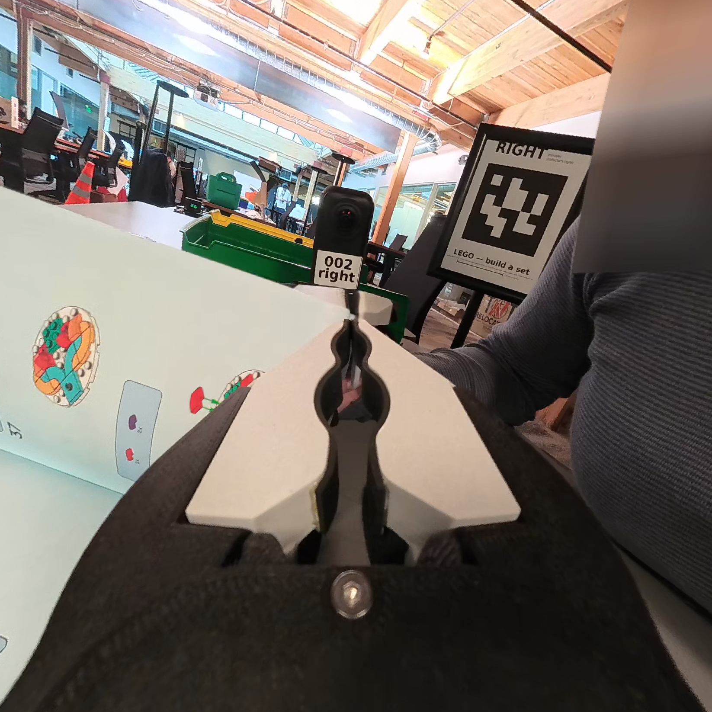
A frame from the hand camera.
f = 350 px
**Question:** Depth to the point at (540, 355), please. (in millimetres)
**Answer:** Roughly 384 mm

**Question:** Along the camera's optical axis, how much farther is the point at (505, 194) than the point at (197, 516)? (in millimetres)
**Answer:** Roughly 634 mm

**Question:** Assess if the point at (469, 449) is at a larger distance from the camera than the point at (340, 479). Write 1 for yes and 0 for no.
**Answer:** 0

**Question:** Determine whether the point at (357, 227) is positioned at a distance of less than 700 mm from the camera. Write 1 for yes and 0 for no.
**Answer:** 1

**Question:** Taking 57 mm as the threshold, is the point at (258, 438) beyond it from the camera? Write 1 for yes and 0 for no.
**Answer:** 1

**Question:** For the log: distance between the point at (258, 438) and the point at (340, 479)? (in millimetres)
**Answer:** Roughly 173 mm

